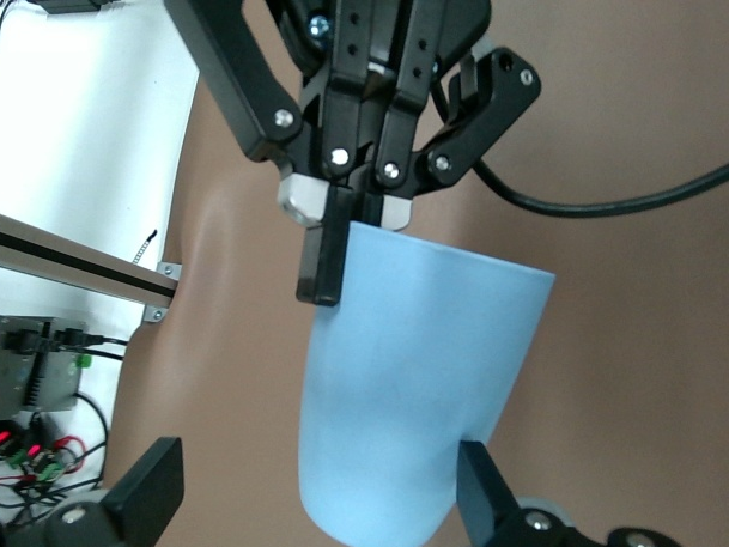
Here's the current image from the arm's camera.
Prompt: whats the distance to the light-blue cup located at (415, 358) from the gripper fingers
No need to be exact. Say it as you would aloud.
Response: Six centimetres

